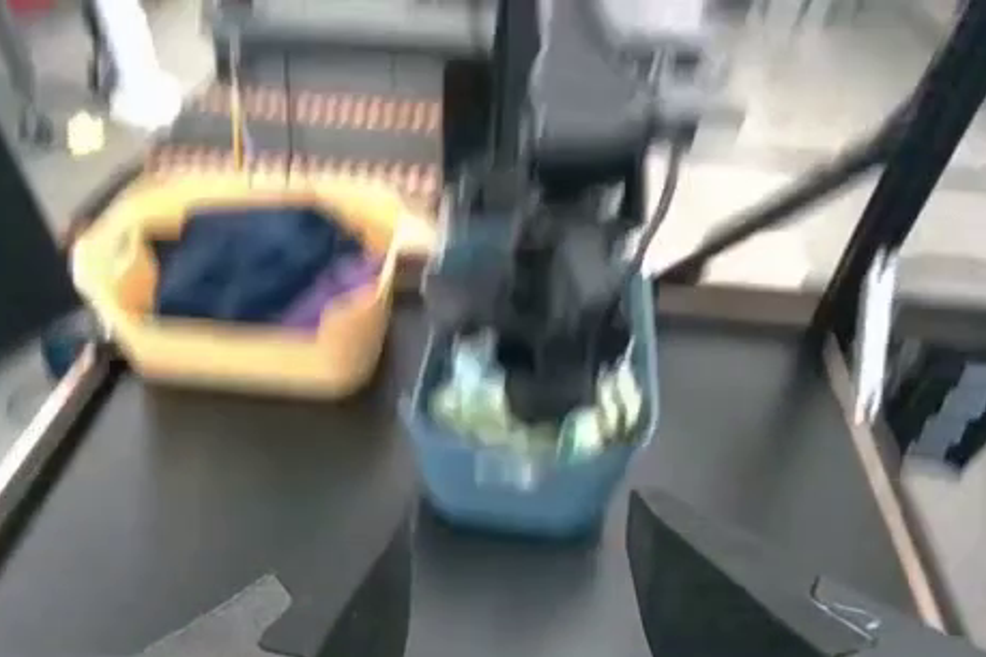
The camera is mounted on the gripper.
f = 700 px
> If the gripper moves 46 cm in the direction it points, is it still short of the grey-blue bin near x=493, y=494, or not?
Nope.
